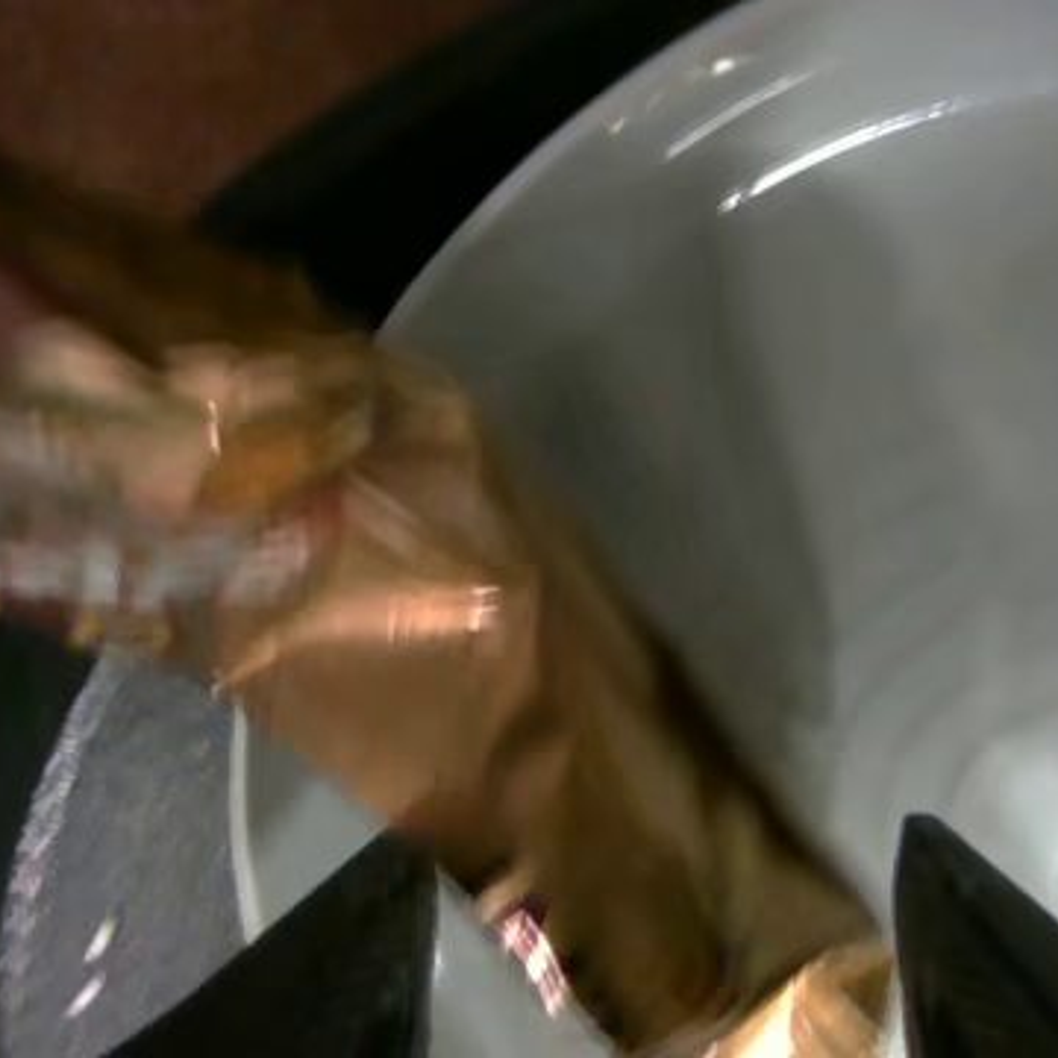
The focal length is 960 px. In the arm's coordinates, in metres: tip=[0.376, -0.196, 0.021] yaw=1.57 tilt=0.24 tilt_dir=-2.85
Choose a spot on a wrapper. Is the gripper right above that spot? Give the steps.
Wrapper: at (66, 412)
Spot straight below the gripper: (662, 869)
Gap right in the image: about -0.040 m
Gap up in the image: about 0.047 m
Image right, in the arm's axes = (cos(yaw), sin(yaw)) = (cos(1.57), sin(1.57)) = (0.001, 1.000)
Image up, in the arm's axes = (-sin(yaw), cos(yaw)) = (-1.000, 0.001)
Move = gap right * image right + gap up * image up = -0.040 * (0.001, 1.000) + 0.047 * (-1.000, 0.001) = (-0.047, -0.040) m
Goal = tip + move = (0.376, -0.196) + (-0.047, -0.040) = (0.329, -0.236) m
Length of the move = sqrt((-0.047)^2 + (-0.040)^2) = 0.062 m
Lined up (within 0.02 m)? 0.062 >= 0.02, so no
